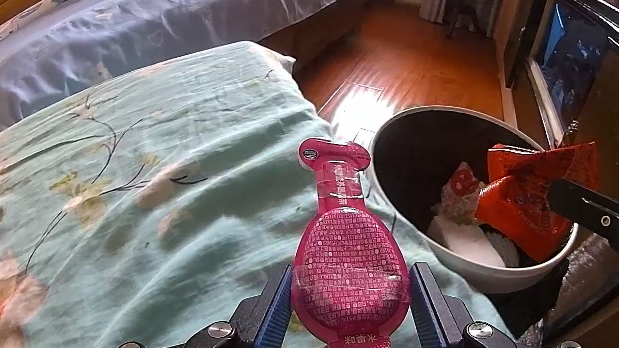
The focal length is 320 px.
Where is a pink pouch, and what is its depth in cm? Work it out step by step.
Position in the image: (348, 258)
Opposite edges: (297, 248), (401, 253)
Apparent size = √((401 - 297)² + (253 - 248)²) = 104 px
Real size ≈ 3.9 cm
Distance from the camera = focal length · real size / apparent size = 320 · 3.9 / 104 = 12.0 cm
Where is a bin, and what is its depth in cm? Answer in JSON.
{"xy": [474, 269], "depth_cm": 19.0}
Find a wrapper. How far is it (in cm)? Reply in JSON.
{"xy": [530, 191], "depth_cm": 15.1}
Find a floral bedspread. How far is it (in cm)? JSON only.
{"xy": [106, 212], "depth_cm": 17.7}
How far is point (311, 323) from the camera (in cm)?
10.2
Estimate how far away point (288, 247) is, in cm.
17.3
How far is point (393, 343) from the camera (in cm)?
13.5
